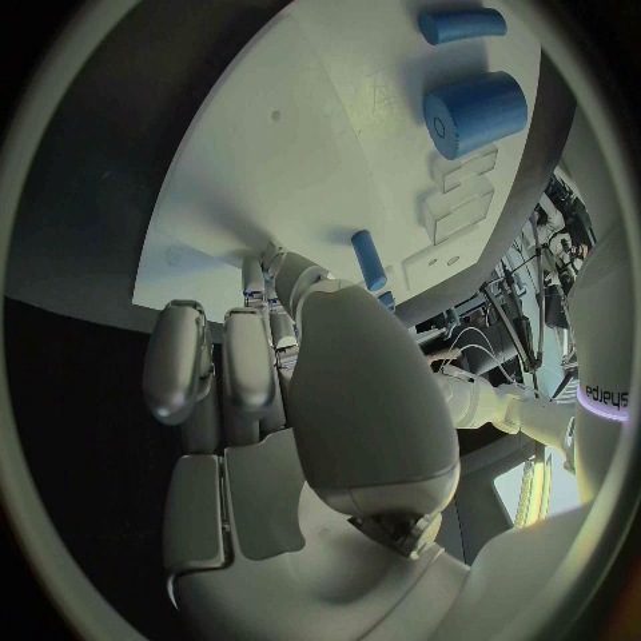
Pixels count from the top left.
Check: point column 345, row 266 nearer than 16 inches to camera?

yes

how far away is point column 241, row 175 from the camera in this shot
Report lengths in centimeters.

approximately 8.0 centimeters

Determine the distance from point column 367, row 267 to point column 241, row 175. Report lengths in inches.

approximately 3.7 inches

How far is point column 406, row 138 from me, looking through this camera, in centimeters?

approximately 8.1 centimeters

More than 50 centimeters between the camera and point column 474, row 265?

no

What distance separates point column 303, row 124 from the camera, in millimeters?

approximately 69 millimeters

